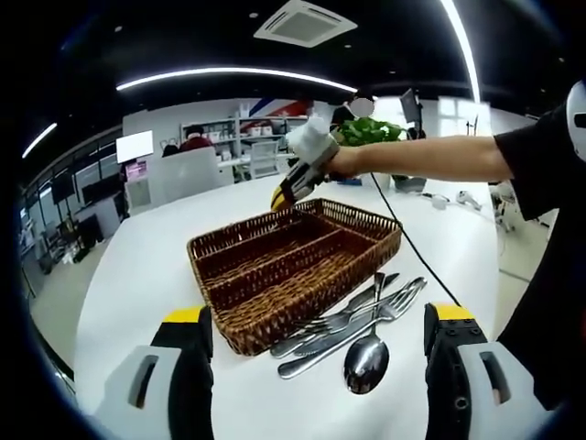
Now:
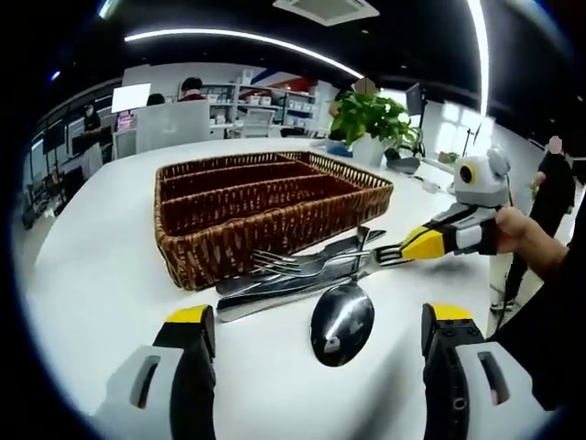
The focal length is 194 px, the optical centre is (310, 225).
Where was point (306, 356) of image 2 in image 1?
[341, 393]
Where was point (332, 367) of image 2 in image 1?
[360, 394]
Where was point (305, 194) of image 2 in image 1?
[325, 252]
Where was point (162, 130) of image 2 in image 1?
[174, 181]
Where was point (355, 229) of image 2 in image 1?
[372, 277]
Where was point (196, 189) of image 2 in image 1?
[229, 261]
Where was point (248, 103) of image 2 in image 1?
[250, 135]
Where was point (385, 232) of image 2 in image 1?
[398, 275]
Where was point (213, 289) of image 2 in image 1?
[268, 352]
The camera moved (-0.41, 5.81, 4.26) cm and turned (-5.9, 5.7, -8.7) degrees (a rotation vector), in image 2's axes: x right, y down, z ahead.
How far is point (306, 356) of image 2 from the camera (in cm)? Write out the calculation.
In image 1: (341, 393)
Lens distortion: too large to triangulate
Depth by eye: about 11.4 cm
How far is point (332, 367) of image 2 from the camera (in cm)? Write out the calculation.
In image 1: (360, 394)
Lens distortion: too large to triangulate
Depth by eye: about 10.4 cm
